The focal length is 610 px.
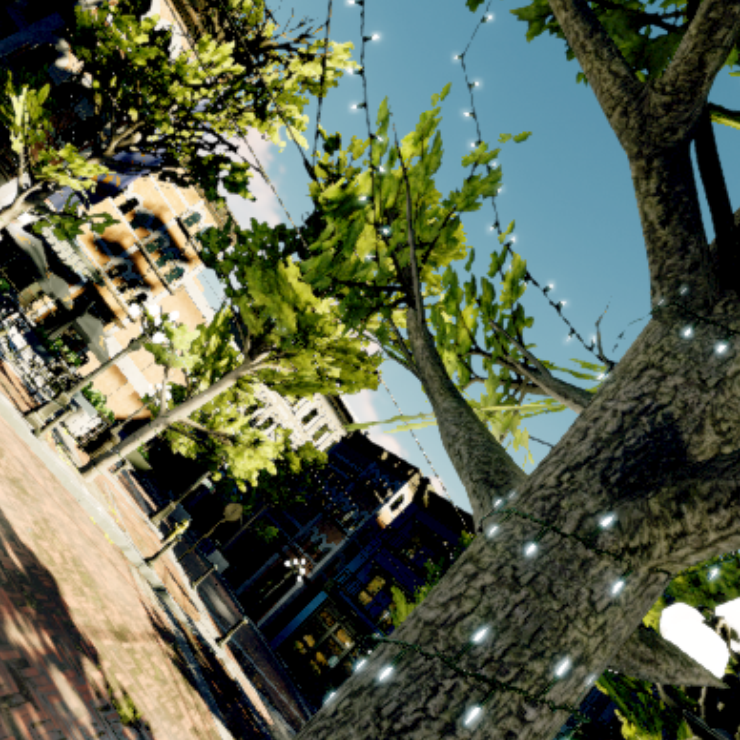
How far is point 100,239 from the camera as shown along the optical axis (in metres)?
30.0

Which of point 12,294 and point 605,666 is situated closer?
point 605,666

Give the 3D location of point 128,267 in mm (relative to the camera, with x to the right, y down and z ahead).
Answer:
(-13021, -5515, 31127)

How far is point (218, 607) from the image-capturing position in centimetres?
2221

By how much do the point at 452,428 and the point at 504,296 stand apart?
63.7 inches

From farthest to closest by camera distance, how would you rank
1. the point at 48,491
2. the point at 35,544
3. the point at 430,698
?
the point at 48,491 → the point at 35,544 → the point at 430,698

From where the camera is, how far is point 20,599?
5657 millimetres

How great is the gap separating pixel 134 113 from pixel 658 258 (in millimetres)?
13944

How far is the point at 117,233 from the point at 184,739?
2790cm

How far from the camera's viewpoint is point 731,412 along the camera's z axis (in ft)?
4.44

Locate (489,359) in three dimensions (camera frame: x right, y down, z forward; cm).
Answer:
(58, -7, 317)

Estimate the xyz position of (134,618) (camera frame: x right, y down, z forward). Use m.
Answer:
(-3.61, 3.73, 9.37)

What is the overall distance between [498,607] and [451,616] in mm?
85

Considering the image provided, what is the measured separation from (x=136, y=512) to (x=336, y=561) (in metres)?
18.7

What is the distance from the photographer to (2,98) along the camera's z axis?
1106 centimetres

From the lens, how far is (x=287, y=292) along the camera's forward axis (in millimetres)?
12637

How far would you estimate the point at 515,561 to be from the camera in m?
1.19

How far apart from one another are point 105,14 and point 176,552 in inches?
697

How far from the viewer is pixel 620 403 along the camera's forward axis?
1352mm

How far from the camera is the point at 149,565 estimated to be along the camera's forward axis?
12839mm

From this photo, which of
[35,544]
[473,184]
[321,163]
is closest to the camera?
[473,184]

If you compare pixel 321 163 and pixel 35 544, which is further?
pixel 321 163

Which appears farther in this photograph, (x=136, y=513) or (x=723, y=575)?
(x=136, y=513)
